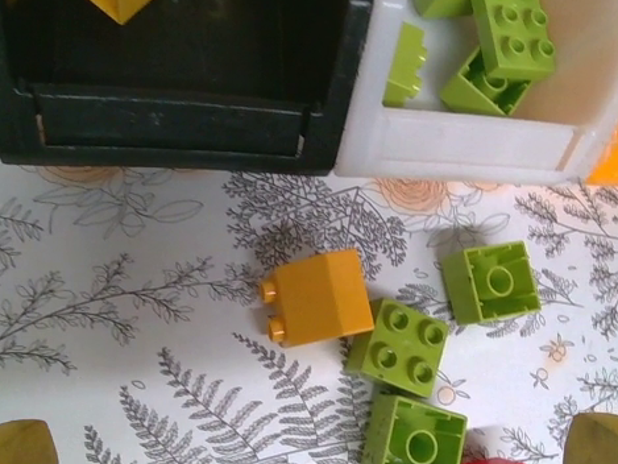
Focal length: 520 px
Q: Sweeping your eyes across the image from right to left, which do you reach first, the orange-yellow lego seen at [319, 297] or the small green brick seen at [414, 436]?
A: The small green brick
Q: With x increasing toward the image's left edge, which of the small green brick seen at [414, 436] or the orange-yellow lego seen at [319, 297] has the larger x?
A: The orange-yellow lego
